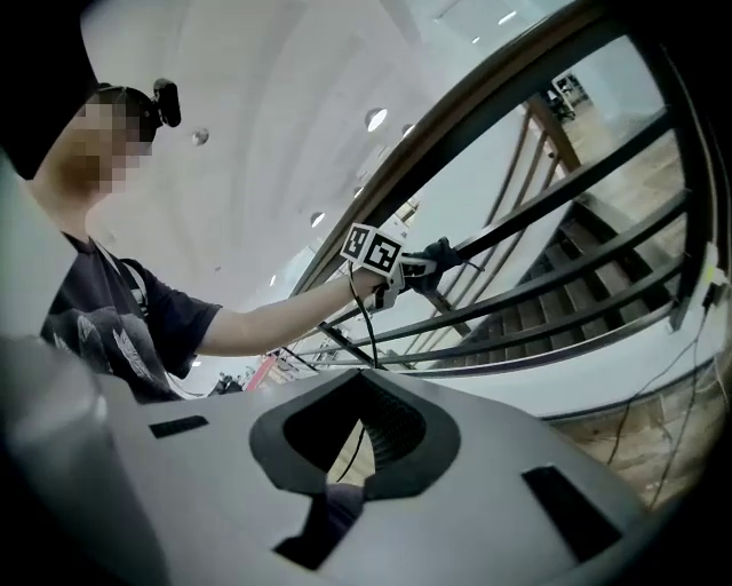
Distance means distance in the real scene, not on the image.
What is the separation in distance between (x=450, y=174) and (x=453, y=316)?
1489 millimetres

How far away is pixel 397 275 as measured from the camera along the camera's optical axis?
1.010 ft

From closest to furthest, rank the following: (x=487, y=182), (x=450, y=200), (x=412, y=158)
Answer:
(x=412, y=158) < (x=487, y=182) < (x=450, y=200)

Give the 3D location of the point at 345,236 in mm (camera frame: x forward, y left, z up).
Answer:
(443, 46, 136)

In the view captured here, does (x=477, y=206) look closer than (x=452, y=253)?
No

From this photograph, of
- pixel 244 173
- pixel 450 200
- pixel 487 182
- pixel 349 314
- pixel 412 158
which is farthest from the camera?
pixel 244 173

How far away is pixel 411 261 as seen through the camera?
1.061 ft

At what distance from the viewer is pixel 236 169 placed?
7.961 feet

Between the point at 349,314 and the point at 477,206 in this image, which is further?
the point at 477,206

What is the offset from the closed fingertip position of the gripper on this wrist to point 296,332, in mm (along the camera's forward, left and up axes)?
(239, 133, -41)

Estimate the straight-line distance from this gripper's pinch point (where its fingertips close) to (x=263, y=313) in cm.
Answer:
31.1

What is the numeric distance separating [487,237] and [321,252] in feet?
1.44

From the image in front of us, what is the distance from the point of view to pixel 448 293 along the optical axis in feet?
7.20

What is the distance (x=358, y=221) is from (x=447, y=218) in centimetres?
159.3

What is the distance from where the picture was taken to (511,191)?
1120mm

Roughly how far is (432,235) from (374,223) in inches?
65.39

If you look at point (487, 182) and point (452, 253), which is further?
point (487, 182)

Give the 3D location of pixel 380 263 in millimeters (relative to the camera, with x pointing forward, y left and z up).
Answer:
(286, -28, 40)

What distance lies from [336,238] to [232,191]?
3.87 m

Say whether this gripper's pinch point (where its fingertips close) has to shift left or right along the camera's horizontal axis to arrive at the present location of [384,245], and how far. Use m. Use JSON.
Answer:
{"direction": "right", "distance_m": 0.042}

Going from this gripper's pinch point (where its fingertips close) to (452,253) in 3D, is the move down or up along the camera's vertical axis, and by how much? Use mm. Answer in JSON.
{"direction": "up", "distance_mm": 129}

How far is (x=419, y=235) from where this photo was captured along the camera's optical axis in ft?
6.21

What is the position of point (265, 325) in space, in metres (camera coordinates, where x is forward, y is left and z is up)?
(0.329, 0.203, -0.079)

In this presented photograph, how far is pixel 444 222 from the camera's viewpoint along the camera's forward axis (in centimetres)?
164.9

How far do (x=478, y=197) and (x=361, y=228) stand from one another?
1657mm

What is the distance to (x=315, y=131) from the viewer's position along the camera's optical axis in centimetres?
307.2

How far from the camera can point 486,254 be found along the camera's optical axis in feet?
5.29
